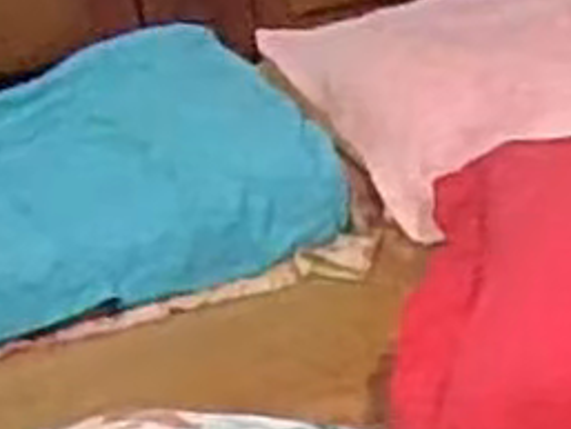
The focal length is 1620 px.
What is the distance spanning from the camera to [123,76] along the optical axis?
1792 millimetres

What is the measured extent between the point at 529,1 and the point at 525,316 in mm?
851

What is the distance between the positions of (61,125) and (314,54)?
0.34 meters

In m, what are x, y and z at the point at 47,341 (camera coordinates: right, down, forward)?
(-0.218, 0.117, 1.503)

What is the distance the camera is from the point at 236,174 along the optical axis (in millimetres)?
1647

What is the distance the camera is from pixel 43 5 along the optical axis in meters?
1.92

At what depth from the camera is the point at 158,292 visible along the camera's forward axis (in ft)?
5.09

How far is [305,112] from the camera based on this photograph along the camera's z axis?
1746 millimetres

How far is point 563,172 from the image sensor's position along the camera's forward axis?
1369 millimetres

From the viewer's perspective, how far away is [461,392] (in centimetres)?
119.6

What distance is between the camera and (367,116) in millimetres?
1755

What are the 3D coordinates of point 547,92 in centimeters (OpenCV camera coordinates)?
(28.8, -13.4, 177.4)

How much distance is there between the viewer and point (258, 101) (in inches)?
68.62

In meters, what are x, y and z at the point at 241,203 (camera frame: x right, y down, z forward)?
(-0.044, -0.011, 1.619)
